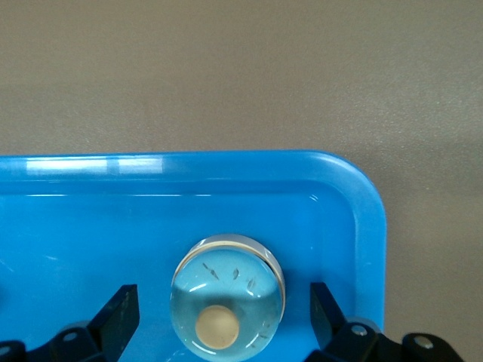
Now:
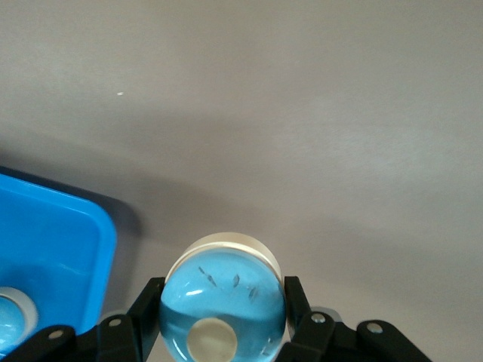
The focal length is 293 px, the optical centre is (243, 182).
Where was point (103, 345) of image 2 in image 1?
on the gripper
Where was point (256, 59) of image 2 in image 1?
out of view
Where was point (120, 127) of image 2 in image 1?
[306, 16]
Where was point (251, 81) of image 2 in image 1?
out of view
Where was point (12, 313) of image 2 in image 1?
out of view
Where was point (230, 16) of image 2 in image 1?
out of view
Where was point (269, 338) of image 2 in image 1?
moved
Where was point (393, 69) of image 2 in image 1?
out of view
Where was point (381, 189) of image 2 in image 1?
out of view
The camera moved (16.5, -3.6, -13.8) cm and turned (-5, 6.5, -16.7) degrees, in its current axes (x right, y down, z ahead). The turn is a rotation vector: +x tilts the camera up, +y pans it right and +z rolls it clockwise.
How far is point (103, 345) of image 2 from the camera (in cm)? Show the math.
In image 1: it moves with the camera, so can't triangulate
Depth ~ 9.6 cm
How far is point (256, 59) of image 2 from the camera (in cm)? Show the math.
In image 1: out of view, so can't triangulate
Depth ~ 27.6 cm
